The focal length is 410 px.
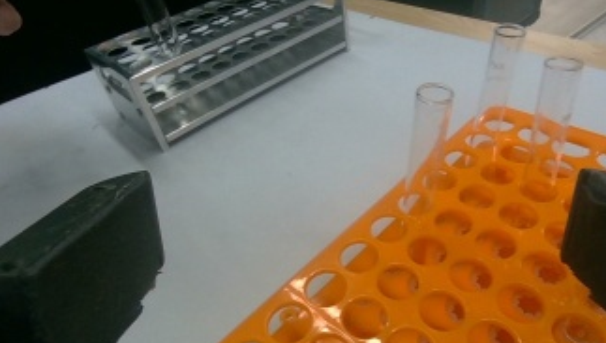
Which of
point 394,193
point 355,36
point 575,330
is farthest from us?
point 355,36

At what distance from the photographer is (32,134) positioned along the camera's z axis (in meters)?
0.44

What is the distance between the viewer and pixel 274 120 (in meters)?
0.39

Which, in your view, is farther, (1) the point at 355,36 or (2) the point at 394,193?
(1) the point at 355,36

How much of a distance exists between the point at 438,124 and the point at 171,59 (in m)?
0.26

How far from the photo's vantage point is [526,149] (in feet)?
0.75

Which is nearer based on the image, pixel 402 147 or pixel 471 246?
pixel 471 246

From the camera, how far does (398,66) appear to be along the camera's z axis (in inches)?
16.94

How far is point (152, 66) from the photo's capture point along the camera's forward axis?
34.1cm

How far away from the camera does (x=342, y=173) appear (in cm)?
31.3

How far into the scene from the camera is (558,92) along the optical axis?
0.547 ft

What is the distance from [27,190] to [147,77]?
0.478 ft

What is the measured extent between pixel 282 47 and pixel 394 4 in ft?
1.01

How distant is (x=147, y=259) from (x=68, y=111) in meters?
0.45

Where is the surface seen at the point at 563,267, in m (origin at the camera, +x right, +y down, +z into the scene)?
(0.113, 0.041, 0.167)

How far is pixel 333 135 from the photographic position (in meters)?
0.35

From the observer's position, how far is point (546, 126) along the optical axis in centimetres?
17.8

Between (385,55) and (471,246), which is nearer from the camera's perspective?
(471,246)

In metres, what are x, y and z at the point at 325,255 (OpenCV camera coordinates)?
(0.011, 0.040, 0.192)

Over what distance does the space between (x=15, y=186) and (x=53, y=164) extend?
0.113 feet

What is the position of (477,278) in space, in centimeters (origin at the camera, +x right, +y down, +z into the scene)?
(7.7, 4.7, 17.4)

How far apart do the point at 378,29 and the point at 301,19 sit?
0.13 m

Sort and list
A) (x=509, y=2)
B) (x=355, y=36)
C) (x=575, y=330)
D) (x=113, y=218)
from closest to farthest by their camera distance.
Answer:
(x=113, y=218) < (x=575, y=330) < (x=355, y=36) < (x=509, y=2)
